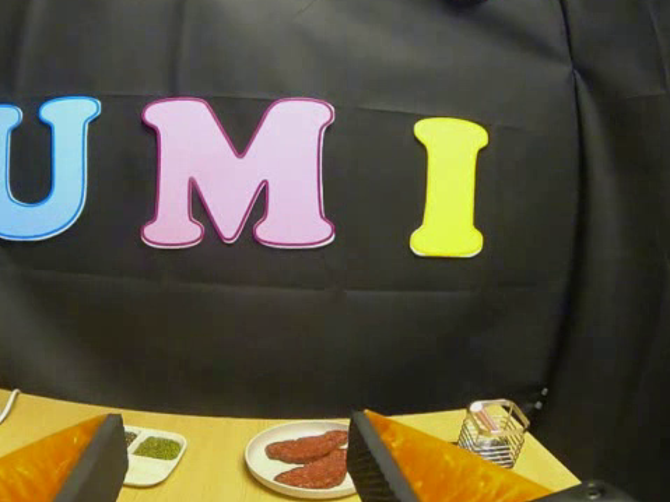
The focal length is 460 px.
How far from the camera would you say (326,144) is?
796 millimetres

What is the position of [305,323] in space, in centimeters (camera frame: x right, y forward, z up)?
(-5.0, 81.0, -14.9)

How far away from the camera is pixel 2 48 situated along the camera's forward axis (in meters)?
0.659

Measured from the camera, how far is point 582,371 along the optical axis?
0.875 metres

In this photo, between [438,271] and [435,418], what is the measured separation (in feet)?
1.010

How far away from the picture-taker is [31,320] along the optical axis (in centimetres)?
71.9

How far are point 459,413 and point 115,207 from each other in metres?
0.733

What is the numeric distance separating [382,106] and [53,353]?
822mm

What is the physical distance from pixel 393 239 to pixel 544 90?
53.1 cm

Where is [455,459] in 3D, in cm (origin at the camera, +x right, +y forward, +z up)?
(3.6, 11.3, -6.6)

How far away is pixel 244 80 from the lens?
763 mm

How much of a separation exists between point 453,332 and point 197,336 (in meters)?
0.486

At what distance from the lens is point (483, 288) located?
877mm

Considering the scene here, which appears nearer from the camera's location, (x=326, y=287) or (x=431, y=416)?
(x=431, y=416)

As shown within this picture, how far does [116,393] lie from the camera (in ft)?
2.493

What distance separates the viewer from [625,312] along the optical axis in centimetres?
80.2

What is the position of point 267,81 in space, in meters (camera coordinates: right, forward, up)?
(-0.112, 0.771, 0.351)

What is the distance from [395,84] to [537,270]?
1.696 feet

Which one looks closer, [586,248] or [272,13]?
[272,13]

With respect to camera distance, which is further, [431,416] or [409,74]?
[409,74]

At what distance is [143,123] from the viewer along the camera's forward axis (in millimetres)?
732
